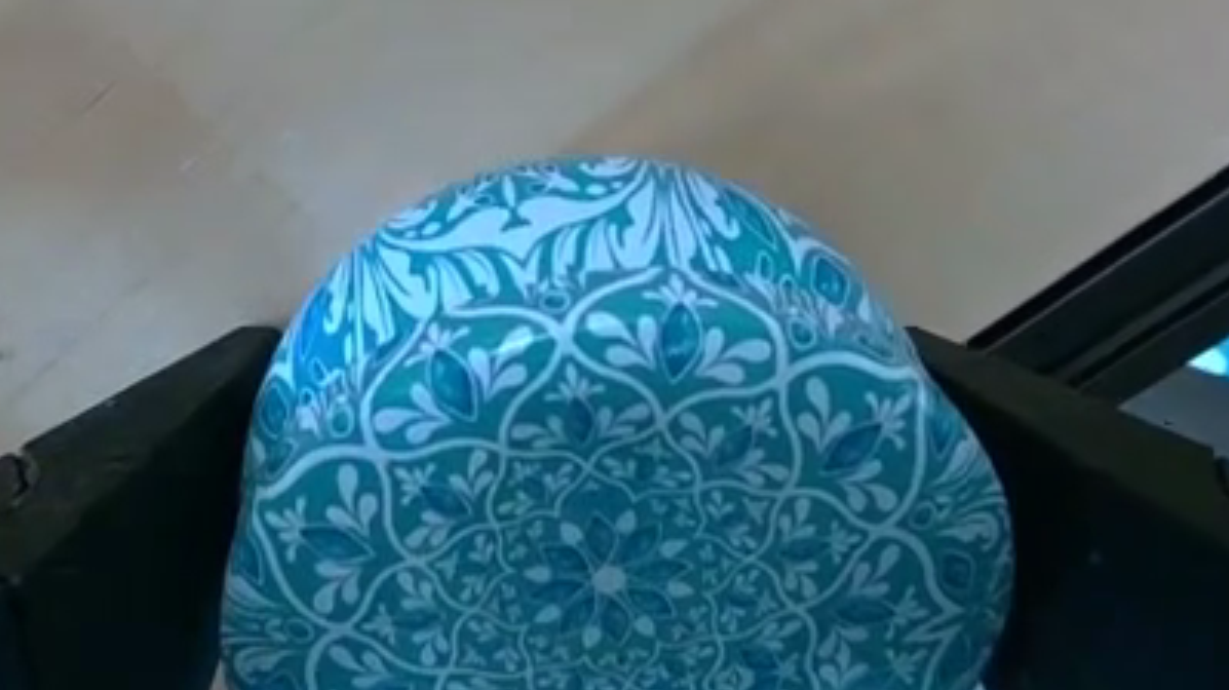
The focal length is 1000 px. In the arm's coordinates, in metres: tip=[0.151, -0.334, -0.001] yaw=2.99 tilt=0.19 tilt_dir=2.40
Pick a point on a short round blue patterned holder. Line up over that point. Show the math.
Short round blue patterned holder: at (629, 512)
Spot straight below the gripper: (572, 376)
Offset right in the image ≈ -0.004 m
Offset up in the image ≈ 0.011 m, after correcting for the viewing angle (in raw pixels, the point is below the landing spot)
Image right, in the arm's axes = (cos(yaw), sin(yaw)) = (cos(2.99), sin(2.99)) = (-0.989, 0.151)
Image up, in the arm's axes = (-sin(yaw), cos(yaw)) = (-0.151, -0.989)
Move = offset right * image right + offset up * image up = -0.004 * (-0.989, 0.151) + 0.011 * (-0.151, -0.989) = (0.002, -0.011) m
Target = tip + move = (0.151, -0.334) + (0.002, -0.011) = (0.153, -0.345) m
Length of the move = sqrt(0.002^2 + (-0.011)^2) = 0.011 m
Lined up to begin with (within 0.02 m)? 0.011 < 0.02, so yes
